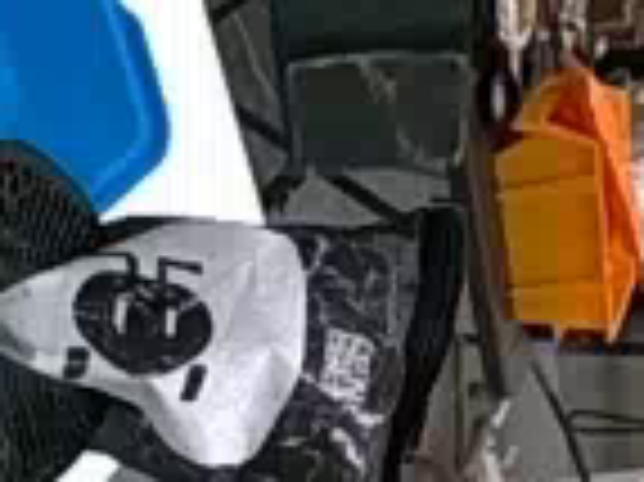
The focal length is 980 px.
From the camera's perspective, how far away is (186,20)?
0.698 m

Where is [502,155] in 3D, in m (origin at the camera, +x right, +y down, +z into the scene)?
(0.258, -0.120, 1.386)

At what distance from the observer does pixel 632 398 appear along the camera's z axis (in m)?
4.865

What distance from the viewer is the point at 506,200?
1406mm

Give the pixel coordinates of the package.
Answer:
(331,385)

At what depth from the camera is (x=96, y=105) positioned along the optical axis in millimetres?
529

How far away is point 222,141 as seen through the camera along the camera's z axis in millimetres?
736

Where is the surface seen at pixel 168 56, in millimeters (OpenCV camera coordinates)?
(-101, -123, 680)

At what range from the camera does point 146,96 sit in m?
0.528

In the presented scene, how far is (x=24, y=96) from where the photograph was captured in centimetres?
53.5

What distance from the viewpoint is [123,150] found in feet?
1.731
